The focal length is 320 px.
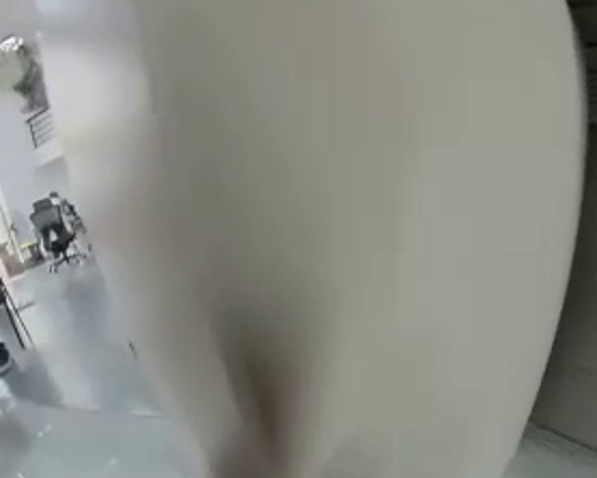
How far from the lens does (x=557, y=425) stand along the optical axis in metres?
0.224

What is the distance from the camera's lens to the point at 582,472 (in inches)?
6.77

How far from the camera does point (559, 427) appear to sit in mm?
222

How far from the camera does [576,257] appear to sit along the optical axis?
20.9 centimetres

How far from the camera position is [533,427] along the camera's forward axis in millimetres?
237

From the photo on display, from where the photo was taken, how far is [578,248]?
0.207 m
